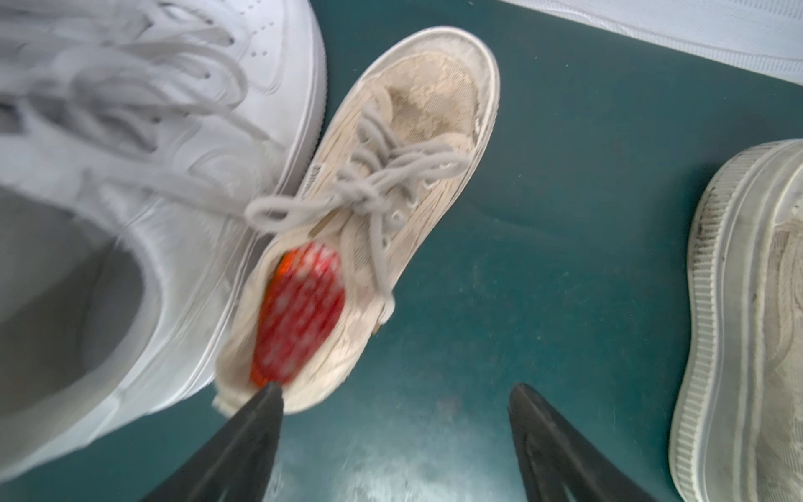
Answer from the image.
the shoe located at column 408, row 133 depth (from camera) = 6.5 inches
the shoe located at column 408, row 133 lateral position vs fingertips = 0.2 inches right
the shoe located at column 408, row 133 up/down from approach axis (gripper frame) = 2.7 inches up
